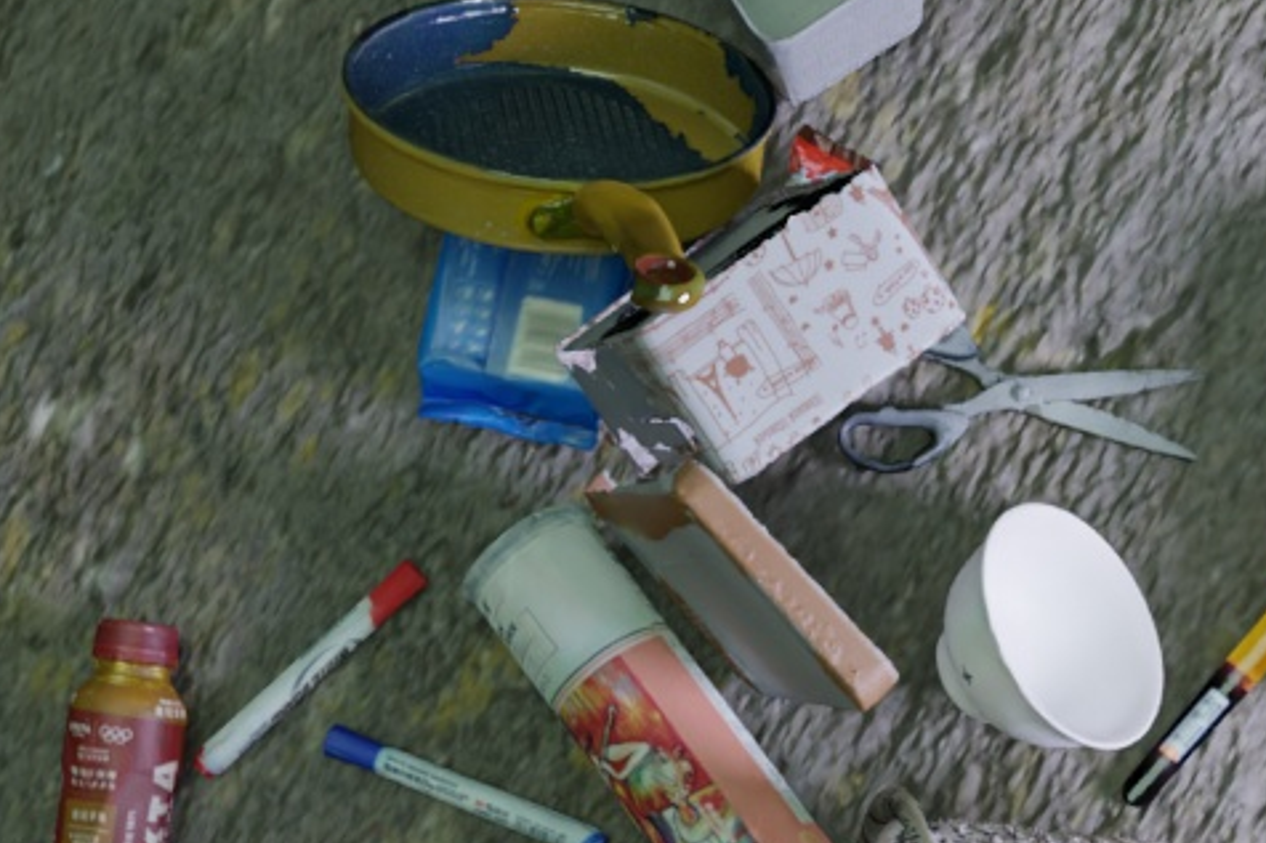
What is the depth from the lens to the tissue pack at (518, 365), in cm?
116.9
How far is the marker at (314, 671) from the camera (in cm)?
119.1
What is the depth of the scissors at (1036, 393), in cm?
115.5
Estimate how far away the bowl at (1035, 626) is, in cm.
111.5
